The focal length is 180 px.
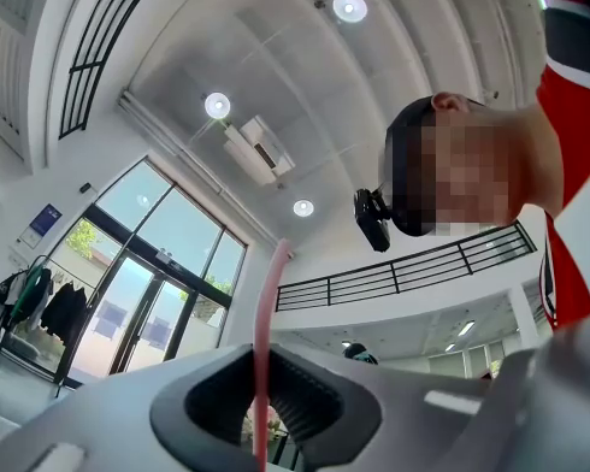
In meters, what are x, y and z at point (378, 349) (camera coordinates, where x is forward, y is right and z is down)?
(5.153, 2.868, 3.593)

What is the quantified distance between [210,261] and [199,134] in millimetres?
2887

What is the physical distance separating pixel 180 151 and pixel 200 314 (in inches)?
137.96

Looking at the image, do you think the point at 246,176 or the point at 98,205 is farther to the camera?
the point at 246,176

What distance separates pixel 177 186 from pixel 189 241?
1.358m

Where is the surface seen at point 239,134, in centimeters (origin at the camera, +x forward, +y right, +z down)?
(350.0, -110.0, -217.6)

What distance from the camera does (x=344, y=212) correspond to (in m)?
5.722

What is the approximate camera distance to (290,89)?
3616 millimetres

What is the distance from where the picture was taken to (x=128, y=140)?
2.492m

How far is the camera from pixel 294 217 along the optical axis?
605.3 cm

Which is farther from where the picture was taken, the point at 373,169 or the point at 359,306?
the point at 373,169

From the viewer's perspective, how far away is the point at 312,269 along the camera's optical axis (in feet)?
16.600

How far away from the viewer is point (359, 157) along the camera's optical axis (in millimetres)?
4796

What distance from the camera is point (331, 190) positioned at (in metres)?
5.433

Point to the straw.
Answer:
[265, 363]

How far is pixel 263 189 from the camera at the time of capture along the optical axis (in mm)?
5309

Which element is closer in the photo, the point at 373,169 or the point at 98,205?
the point at 98,205

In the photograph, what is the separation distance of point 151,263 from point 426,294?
5086 millimetres
